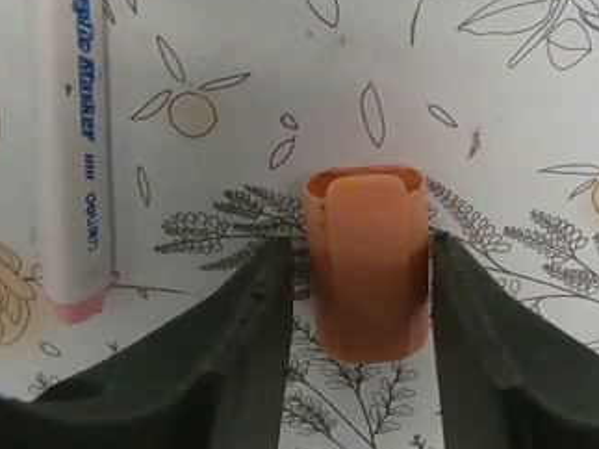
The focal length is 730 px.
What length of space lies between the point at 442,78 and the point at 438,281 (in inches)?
1.51

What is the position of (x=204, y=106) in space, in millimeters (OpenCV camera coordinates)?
(-18, -23, 141)

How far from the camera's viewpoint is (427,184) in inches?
5.78

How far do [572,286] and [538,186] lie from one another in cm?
2.7

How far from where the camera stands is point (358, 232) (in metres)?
0.14

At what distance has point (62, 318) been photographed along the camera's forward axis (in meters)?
0.15

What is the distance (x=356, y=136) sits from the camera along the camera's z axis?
14.3cm

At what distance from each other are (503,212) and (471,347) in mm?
63

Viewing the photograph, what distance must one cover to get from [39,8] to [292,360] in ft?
0.30

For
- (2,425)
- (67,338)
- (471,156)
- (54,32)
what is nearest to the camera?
(2,425)

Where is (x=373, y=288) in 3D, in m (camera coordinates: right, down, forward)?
(0.015, 0.012, 0.143)

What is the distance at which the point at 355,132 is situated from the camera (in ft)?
0.47

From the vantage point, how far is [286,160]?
0.478 feet

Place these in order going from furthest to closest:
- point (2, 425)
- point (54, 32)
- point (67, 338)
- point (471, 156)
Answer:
1. point (67, 338)
2. point (471, 156)
3. point (54, 32)
4. point (2, 425)

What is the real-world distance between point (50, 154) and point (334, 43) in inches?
2.16

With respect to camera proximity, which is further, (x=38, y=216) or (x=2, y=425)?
(x=38, y=216)

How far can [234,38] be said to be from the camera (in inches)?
5.28

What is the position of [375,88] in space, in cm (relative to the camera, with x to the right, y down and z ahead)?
(1.5, -2.6, 13.8)

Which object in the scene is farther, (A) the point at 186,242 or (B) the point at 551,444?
(A) the point at 186,242

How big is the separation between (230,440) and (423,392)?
93 millimetres

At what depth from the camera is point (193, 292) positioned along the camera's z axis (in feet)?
0.53

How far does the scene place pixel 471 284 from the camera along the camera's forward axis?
11.3 cm
